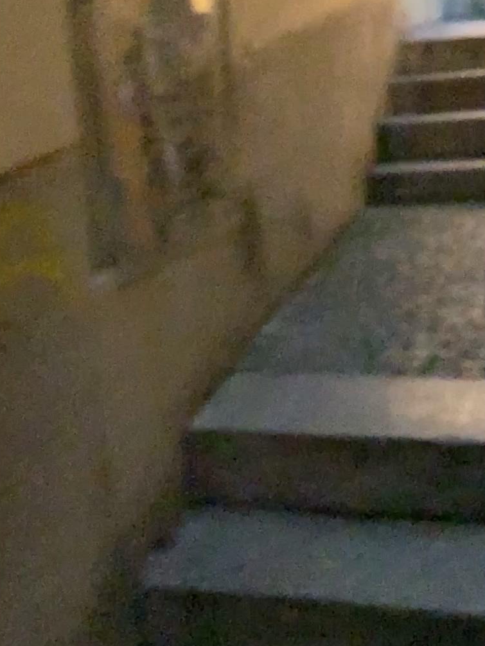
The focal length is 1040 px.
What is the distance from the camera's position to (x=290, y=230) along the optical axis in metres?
3.52

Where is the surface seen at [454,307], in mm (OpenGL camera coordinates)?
(594, 43, -2932)

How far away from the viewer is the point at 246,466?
215 cm

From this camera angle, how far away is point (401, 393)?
2333mm

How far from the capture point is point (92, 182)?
1935 millimetres

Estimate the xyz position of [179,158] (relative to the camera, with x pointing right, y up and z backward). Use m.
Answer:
(-0.15, 0.39, -2.44)

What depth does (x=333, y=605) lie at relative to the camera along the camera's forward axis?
1.87 meters

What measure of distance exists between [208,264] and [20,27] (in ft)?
3.67

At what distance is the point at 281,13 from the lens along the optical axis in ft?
11.3

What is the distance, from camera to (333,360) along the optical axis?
8.53 feet

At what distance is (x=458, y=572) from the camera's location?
1.94 metres

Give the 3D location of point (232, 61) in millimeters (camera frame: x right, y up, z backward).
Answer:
(-28, 727, -2892)

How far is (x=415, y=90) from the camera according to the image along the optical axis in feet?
16.3

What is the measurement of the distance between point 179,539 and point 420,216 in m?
2.35
